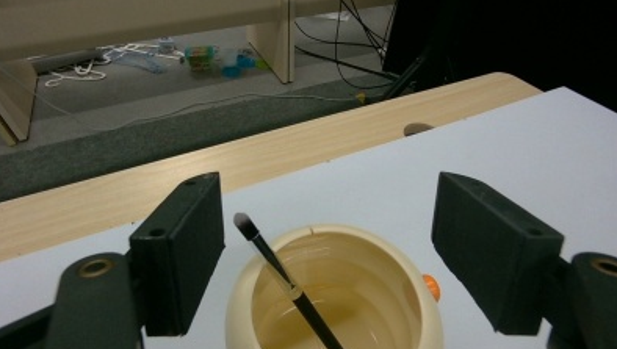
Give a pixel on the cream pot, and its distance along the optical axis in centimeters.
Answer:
[334, 296], 23.1 centimeters

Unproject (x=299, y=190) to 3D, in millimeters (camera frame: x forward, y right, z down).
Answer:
(338, -9, 16)

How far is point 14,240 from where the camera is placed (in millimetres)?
306

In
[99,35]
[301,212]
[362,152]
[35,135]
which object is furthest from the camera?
[35,135]

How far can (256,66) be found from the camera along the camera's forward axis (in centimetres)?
198.0

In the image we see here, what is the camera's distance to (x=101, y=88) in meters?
1.723

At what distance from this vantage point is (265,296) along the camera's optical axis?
185 millimetres

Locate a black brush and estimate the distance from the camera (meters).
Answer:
[284, 274], 0.165 meters

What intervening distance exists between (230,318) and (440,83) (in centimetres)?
148.2

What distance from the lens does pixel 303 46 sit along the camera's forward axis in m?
2.221

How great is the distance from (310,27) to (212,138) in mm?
1374

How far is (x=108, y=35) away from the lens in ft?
4.199

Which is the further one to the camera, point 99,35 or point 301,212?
point 99,35

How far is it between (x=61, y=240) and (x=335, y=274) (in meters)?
0.262

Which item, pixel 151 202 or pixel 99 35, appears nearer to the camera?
pixel 151 202

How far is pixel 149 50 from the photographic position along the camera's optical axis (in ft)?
6.744

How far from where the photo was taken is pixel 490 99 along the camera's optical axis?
20.41 inches

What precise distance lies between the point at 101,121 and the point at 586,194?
1.734 metres

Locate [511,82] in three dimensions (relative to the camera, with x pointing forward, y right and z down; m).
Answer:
(0.562, 0.334, -0.152)
